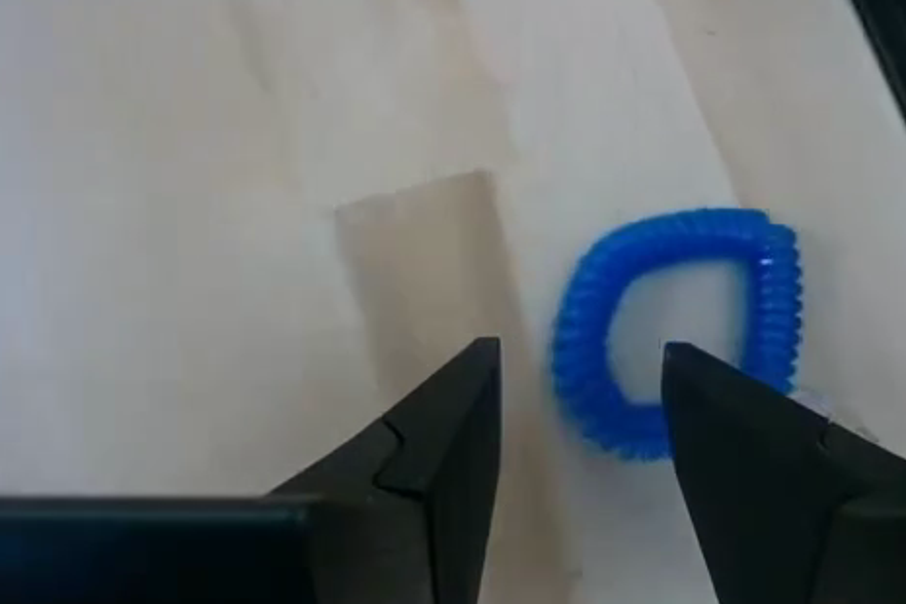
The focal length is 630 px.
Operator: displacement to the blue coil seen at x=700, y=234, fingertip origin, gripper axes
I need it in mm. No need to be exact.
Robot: Right: 25 mm; up: 19 mm; forward: 23 mm
